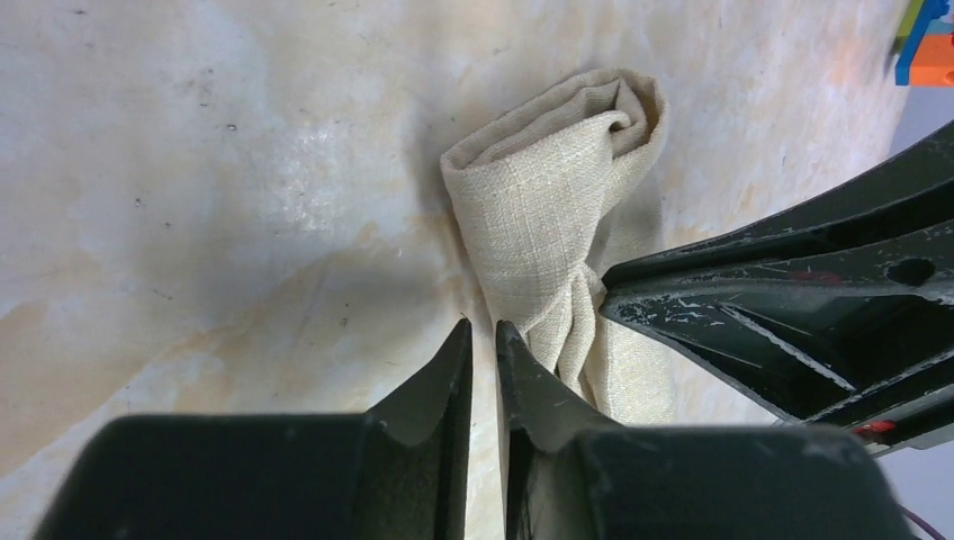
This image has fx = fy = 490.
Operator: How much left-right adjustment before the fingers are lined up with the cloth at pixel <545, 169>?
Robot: 1.7cm right
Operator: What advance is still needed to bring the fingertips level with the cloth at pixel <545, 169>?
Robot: 2.8cm
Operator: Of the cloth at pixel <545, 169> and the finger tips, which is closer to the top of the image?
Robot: the cloth at pixel <545, 169>
